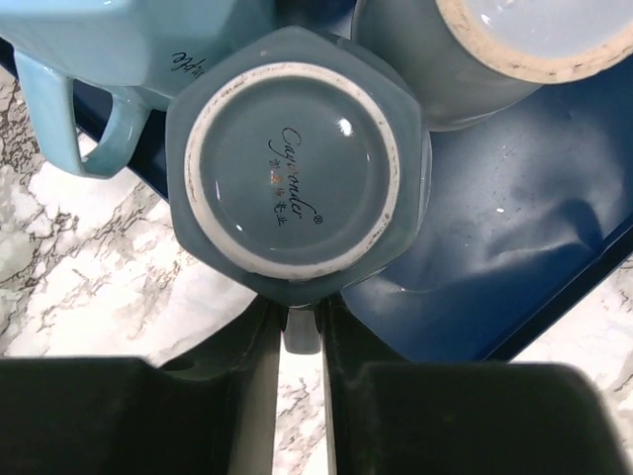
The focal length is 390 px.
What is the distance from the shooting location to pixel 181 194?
0.286 ft

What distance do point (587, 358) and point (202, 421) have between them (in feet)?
0.813

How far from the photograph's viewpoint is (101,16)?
8.2cm

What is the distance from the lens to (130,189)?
19.8 centimetres

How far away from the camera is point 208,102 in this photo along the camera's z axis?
82 millimetres

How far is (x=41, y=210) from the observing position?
0.656 feet

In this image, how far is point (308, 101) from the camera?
8.2 cm

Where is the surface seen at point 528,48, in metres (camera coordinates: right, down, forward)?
(0.052, -0.048, 0.095)

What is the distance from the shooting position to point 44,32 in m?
0.086

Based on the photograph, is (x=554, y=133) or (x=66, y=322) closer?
(x=554, y=133)

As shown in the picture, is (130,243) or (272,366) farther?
(130,243)

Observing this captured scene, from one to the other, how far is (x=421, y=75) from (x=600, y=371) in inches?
8.37

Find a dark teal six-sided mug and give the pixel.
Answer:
[292, 178]

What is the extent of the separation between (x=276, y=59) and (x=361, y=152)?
2.6cm

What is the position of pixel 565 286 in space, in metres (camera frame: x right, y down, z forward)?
(0.134, 0.024, 0.208)

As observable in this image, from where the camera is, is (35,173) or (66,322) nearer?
(35,173)

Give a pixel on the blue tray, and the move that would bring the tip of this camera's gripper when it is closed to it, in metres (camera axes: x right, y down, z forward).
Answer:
[514, 248], offset (0.110, -0.015, 0.055)

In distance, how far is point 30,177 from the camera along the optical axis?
196mm
